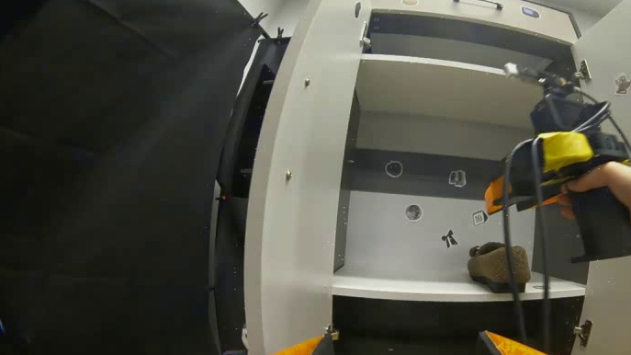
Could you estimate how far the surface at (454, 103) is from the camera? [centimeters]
63.2 centimeters

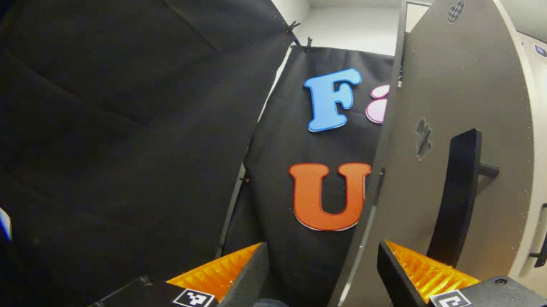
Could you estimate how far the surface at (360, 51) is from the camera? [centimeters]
93.9 centimeters

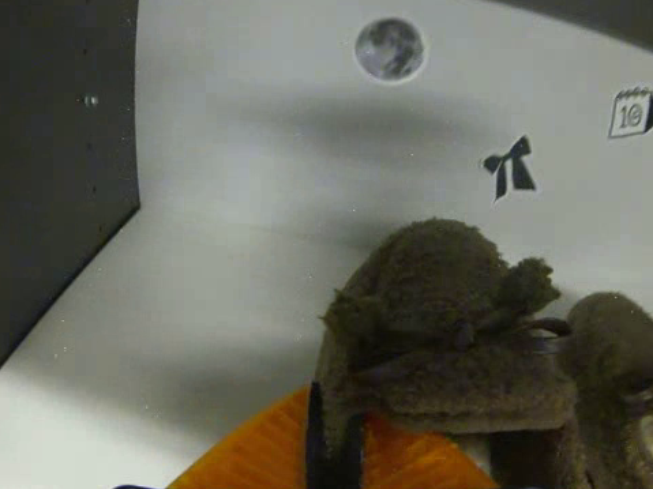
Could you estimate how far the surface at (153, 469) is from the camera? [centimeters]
14.6 centimeters

